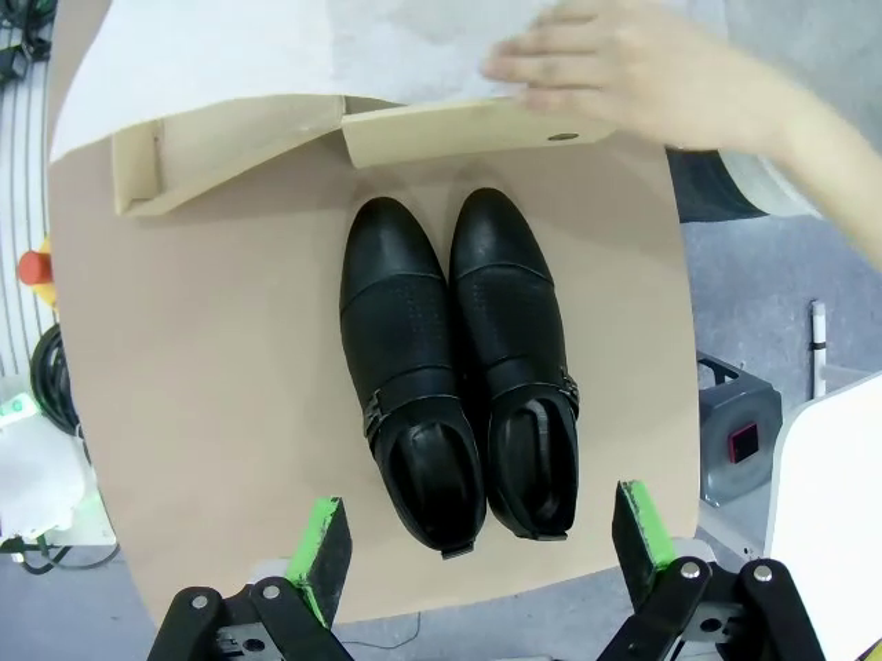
The width across the glossy black shoe at (521, 391) works out to 2.7 inches.
From the tissue-lined box at (170, 159) to the glossy black shoe at (521, 391) it is 13.8 inches.
Of the two, the glossy black shoe at (521, 391) and the tissue-lined box at (170, 159), the farther is the tissue-lined box.
